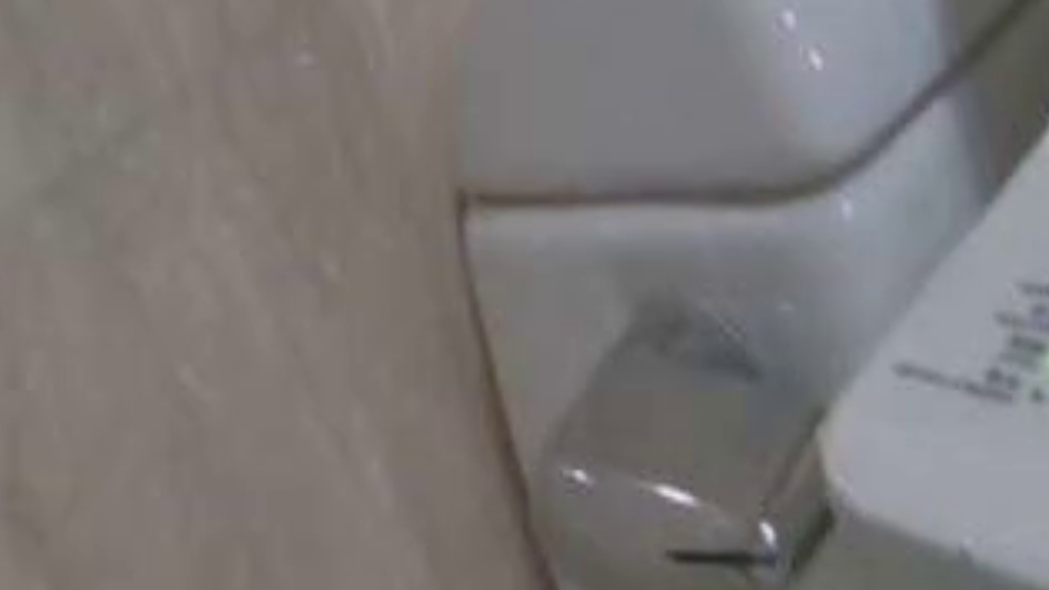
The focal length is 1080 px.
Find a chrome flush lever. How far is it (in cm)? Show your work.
Pixel: (674, 488)
Opposite edges: (577, 403), (805, 560)
Size in the image = √((805 − 577)² + (560 − 403)²) = 277 px
Physical size ≈ 6.8 cm
Depth = focal length × physical size / size in the image = 1080 × 6.8 / 277 = 26.5 cm
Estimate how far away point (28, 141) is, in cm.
32.6
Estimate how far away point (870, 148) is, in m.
0.253
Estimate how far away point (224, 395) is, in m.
0.357
